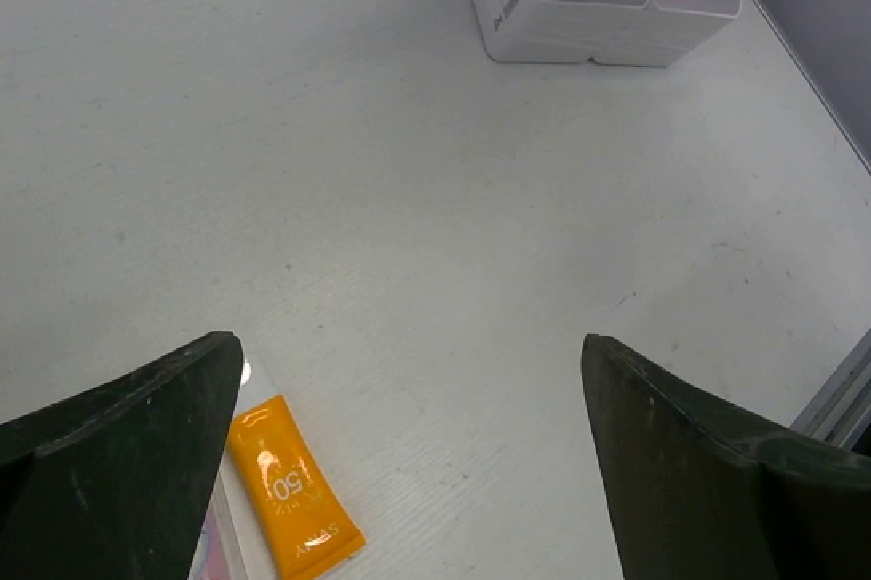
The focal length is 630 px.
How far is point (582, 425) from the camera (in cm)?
40.4
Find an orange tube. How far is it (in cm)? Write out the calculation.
Position in the image: (309, 531)
Edges: (255, 509), (320, 471)
Apparent size = √((320 - 255)² + (509 - 471)²) = 75 px
Physical size ≈ 3.5 cm
Depth = focal length · physical size / apparent size = 630 · 3.5 / 75 = 29.4 cm
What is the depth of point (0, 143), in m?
0.317
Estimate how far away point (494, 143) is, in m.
0.438
